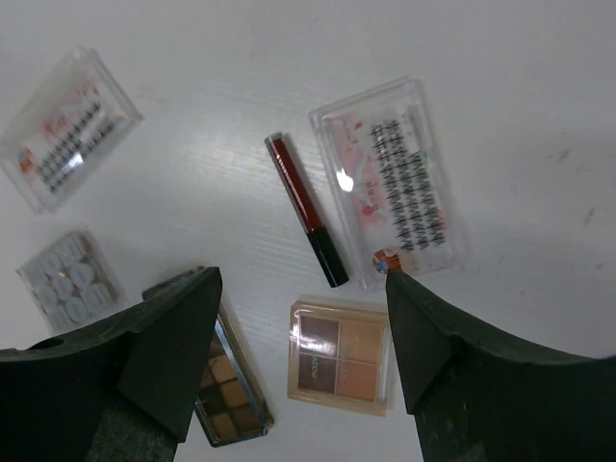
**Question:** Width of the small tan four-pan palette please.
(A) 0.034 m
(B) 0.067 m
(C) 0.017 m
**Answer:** (B)

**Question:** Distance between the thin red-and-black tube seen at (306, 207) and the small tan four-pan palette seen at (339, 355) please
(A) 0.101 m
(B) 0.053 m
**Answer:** (A)

